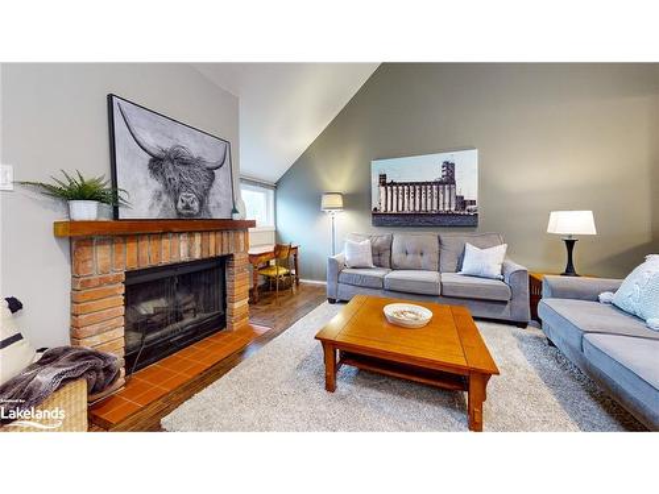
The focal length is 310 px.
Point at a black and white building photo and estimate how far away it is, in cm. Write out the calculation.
Position in the image: (426, 190)
Opposite edges: (372, 195), (477, 186)
Size in pixels = sqrt((477 - 372)**2 + (195 - 186)**2) = 105 px
Actual size ~ 120.4 cm
Depth = focal length * actual size / size in pixels = 310 * 120.4 / 105 = 355.5 cm
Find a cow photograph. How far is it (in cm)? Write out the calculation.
Position in the image: (168, 166)
Opposite edges: (110, 123), (229, 212)
Size in pixels = sqrt((229 - 110)**2 + (212 - 123)**2) = 149 px
Actual size ~ 104.5 cm
Depth = focal length * actual size / size in pixels = 310 * 104.5 / 149 = 217.4 cm
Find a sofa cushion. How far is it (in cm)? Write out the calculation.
Position in the image: (473, 287)
Opposite edges: (442, 282), (512, 293)
Size in pixels = sqrt((512 - 442)**2 + (293 - 282)**2) = 71 px
Actual size ~ 61.5 cm
Depth = focal length * actual size / size in pixels = 310 * 61.5 / 71 = 268.5 cm
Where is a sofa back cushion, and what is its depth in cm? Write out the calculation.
Position in the image: (458, 248)
Opposite edges: (439, 257), (498, 233)
Size in pixels = sqrt((498 - 439)**2 + (257 - 233)**2) = 64 px
Actual size ~ 66.8 cm
Depth = focal length * actual size / size in pixels = 310 * 66.8 / 64 = 323.6 cm
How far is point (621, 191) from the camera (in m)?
2.890
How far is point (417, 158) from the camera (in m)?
3.548
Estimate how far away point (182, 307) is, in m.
2.360
